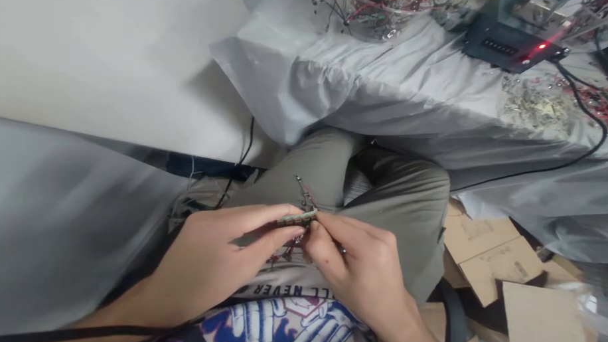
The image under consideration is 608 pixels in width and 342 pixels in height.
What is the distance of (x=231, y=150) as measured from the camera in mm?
632

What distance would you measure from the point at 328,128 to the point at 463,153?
0.348m

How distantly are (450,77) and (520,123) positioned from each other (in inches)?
5.48

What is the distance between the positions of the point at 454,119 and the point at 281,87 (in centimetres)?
27.9

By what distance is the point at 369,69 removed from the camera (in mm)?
262

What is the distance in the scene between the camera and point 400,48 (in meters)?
0.286

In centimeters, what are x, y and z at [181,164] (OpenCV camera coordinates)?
(-50.2, -4.2, 93.3)

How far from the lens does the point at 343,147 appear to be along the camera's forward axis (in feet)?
1.859

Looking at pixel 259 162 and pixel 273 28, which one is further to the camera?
pixel 259 162

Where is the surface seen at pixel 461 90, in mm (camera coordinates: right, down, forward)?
(235, -158, 275)

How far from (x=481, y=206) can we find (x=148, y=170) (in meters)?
1.098

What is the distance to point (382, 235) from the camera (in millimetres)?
196

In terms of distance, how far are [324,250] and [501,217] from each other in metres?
0.942

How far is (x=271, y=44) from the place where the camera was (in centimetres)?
25.7

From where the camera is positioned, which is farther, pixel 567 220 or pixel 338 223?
pixel 567 220

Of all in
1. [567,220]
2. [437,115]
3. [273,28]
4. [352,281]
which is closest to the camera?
[352,281]

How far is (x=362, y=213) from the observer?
435 millimetres

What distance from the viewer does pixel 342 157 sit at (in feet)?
1.829

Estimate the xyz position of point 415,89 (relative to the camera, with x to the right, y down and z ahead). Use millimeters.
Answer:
(154, -149, 262)

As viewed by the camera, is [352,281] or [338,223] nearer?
[352,281]

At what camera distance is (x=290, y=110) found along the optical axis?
1.218 feet

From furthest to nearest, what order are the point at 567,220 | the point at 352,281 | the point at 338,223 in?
the point at 567,220 > the point at 338,223 > the point at 352,281

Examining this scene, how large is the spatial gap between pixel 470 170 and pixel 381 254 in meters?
0.634
